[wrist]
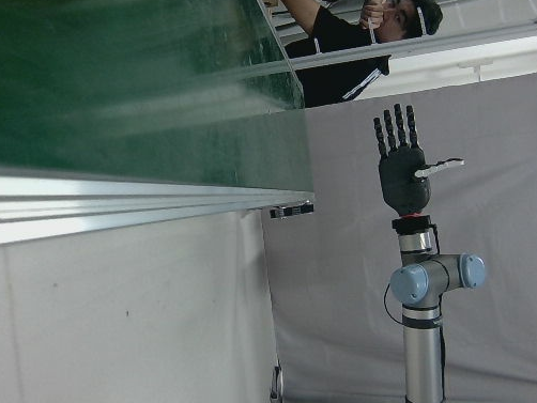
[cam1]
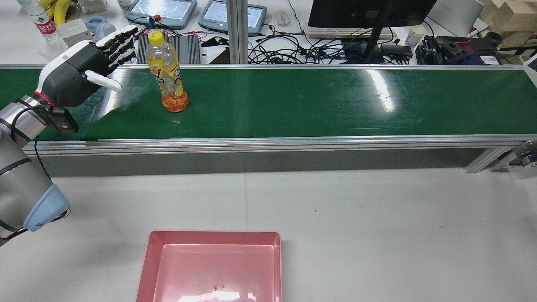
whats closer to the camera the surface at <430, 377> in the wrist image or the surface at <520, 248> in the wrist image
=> The surface at <430, 377> in the wrist image
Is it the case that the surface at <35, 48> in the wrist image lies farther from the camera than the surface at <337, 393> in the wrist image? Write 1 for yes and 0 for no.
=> 0
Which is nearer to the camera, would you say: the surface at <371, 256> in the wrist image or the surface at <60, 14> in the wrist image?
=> The surface at <60, 14> in the wrist image
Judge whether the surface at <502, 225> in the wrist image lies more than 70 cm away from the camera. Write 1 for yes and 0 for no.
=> 1
